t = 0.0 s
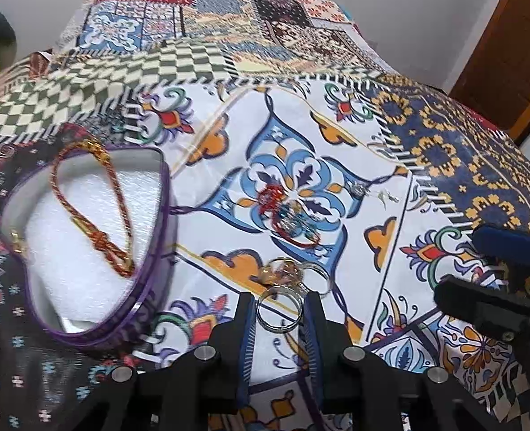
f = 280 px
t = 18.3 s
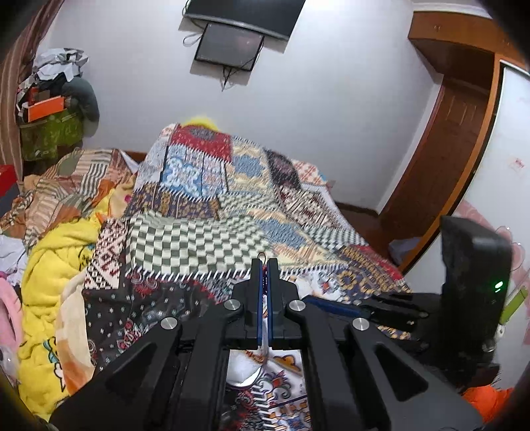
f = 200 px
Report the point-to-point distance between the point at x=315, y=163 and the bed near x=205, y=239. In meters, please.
about 1.584 m
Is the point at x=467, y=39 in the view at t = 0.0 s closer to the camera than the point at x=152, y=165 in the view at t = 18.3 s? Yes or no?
no
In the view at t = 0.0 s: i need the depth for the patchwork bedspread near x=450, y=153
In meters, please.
about 0.183 m
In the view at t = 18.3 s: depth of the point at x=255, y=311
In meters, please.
about 0.079 m
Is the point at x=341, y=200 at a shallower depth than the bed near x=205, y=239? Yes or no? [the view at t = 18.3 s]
no
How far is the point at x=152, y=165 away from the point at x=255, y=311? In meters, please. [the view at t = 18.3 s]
about 0.595 m
